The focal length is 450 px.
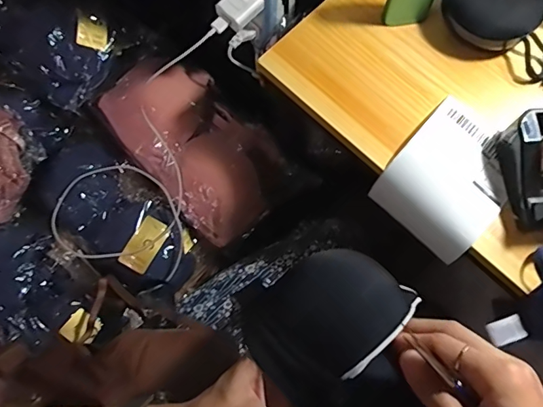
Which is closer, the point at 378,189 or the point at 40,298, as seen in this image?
the point at 378,189

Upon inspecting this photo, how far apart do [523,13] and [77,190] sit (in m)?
0.544

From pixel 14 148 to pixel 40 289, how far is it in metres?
0.178

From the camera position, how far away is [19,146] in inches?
22.31

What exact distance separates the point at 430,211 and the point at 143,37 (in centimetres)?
45.3

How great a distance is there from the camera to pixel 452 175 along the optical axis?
407mm

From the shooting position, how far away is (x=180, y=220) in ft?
1.944

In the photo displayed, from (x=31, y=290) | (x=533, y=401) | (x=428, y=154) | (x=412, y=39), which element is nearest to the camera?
(x=533, y=401)

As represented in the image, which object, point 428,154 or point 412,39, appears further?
point 412,39

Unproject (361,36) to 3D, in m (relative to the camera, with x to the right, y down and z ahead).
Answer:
(0.092, -0.171, 0.464)

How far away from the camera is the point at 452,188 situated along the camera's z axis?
0.405 m

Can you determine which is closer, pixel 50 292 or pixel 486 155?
pixel 486 155

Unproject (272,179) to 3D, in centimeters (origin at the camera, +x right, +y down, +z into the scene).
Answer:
(0.1, -3.2, 60.3)

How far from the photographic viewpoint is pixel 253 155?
589 millimetres

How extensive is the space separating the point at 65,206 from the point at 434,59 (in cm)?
48.0

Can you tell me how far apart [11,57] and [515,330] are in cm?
67.8

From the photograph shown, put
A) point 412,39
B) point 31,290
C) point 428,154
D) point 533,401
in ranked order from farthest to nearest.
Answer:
point 31,290
point 412,39
point 428,154
point 533,401

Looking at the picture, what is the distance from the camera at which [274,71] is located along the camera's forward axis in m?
0.465

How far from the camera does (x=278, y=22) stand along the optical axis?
1.759ft

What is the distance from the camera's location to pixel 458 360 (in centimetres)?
26.7

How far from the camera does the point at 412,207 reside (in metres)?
0.418

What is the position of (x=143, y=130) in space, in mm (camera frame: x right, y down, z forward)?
(-168, -96, 597)

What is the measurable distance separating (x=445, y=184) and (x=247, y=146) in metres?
0.262
